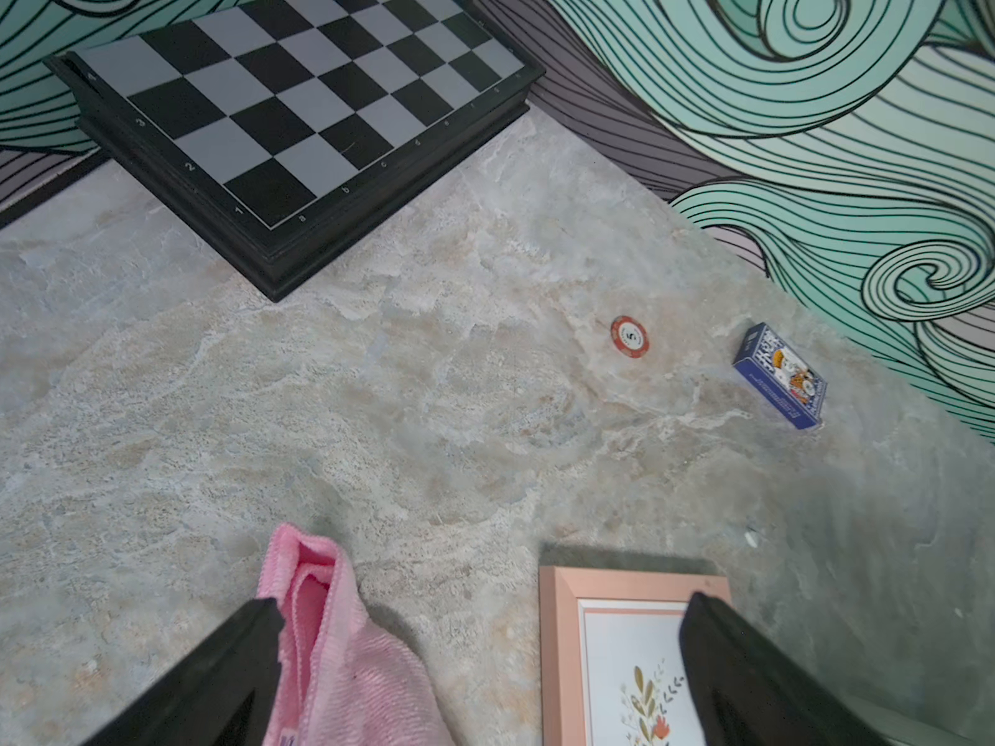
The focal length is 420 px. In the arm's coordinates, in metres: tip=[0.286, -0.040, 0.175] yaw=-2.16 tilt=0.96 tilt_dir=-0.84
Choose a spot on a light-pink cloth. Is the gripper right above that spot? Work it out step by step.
Light-pink cloth: at (352, 692)
Going straight down, the gripper lands at: (385, 600)
Offset right in the picture ≈ -0.014 m
Offset up in the picture ≈ -0.038 m
Picture right, in the arm's axes = (cos(yaw), sin(yaw)) = (cos(-2.16), sin(-2.16)) = (-0.556, -0.831)
Picture up, in the arm's axes = (-sin(yaw), cos(yaw)) = (0.831, -0.556)
Move = offset right × picture right + offset up × picture up = -0.014 × (-0.556, -0.831) + (-0.038) × (0.831, -0.556) = (-0.024, 0.033) m
Goal = tip + move = (0.286, -0.040) + (-0.024, 0.033) = (0.262, -0.007) m
Length of the move = √((-0.024)² + 0.033²) = 0.041 m
Lined up (within 0.02 m)? 0.041 ≥ 0.02, so no
